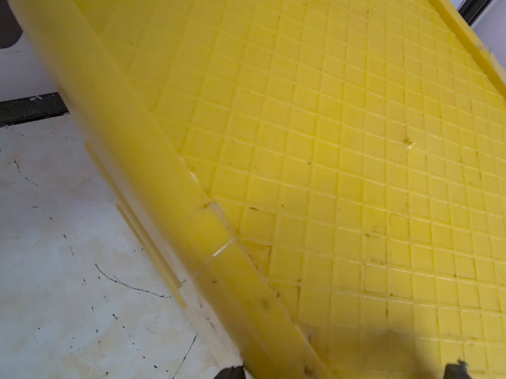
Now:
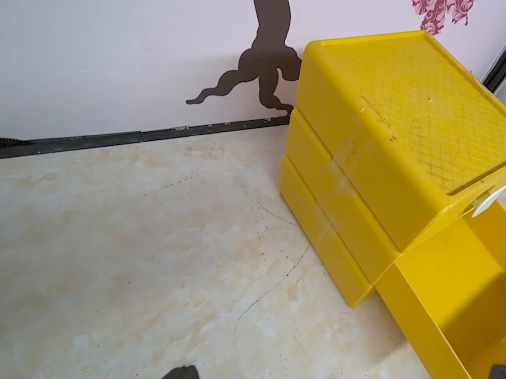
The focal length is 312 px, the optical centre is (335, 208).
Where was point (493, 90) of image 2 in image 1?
[471, 20]
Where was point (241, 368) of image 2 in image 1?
out of view
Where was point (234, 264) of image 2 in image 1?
out of view
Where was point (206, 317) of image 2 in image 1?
out of view
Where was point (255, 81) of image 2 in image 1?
hidden
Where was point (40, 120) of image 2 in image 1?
out of view
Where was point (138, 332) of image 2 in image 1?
out of view
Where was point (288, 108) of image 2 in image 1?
hidden
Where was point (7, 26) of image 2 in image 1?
out of view
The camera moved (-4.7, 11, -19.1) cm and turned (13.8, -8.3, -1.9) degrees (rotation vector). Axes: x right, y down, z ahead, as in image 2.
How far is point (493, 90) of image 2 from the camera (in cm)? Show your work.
Match in image 1: (471, 20)
Lens distortion: small, but non-square pixels can throw off triangulation
Depth: about 84.5 cm
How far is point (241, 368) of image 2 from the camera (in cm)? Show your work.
Match in image 1: out of view, so can't triangulate
Depth: about 33.7 cm
